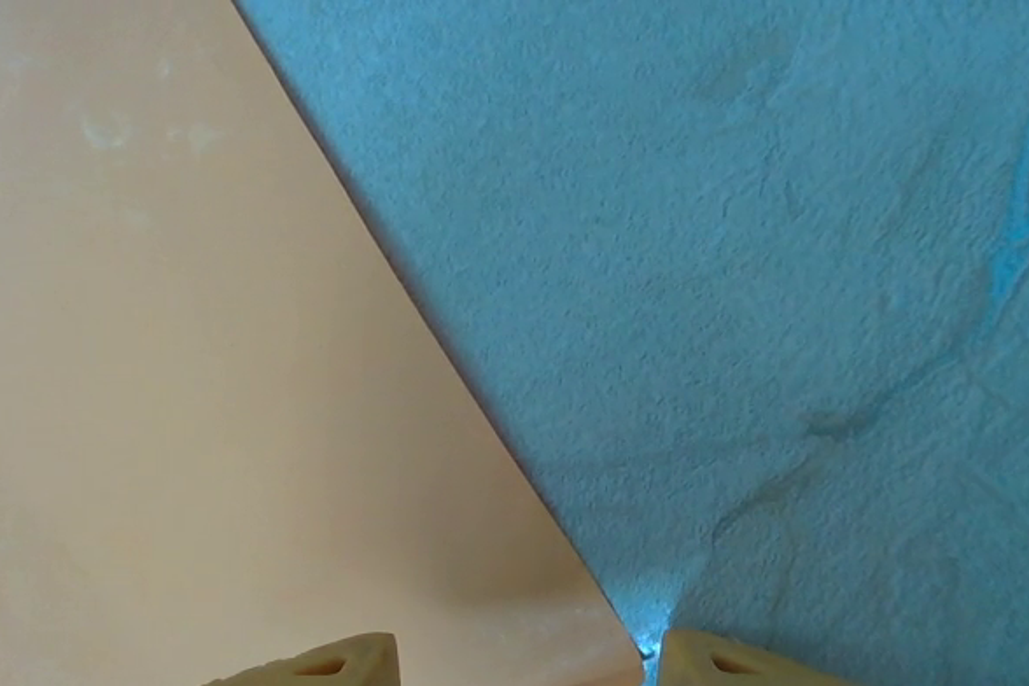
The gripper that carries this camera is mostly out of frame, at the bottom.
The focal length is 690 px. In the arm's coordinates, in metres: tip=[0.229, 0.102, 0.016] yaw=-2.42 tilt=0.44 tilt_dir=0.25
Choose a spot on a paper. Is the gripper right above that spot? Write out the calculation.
Paper: at (237, 464)
Where the gripper would land: (550, 636)
Gap right in the picture ≈ -0.056 m
Gap up in the picture ≈ 0.019 m
Picture right, in the arm's axes = (cos(yaw), sin(yaw)) = (cos(-2.42), sin(-2.42)) = (-0.751, -0.661)
Picture up, in the arm's axes = (-sin(yaw), cos(yaw)) = (0.661, -0.751)
Move = gap right · picture right + gap up · picture up = -0.056 · (-0.751, -0.661) + 0.019 · (0.661, -0.751) = (0.055, 0.023) m
Goal = tip + move = (0.229, 0.102) + (0.055, 0.023) = (0.284, 0.125) m
Length of the move = √(0.055² + 0.023²) = 0.060 m
Lined up (within 0.02 m)? 0.060 ≥ 0.02, so no
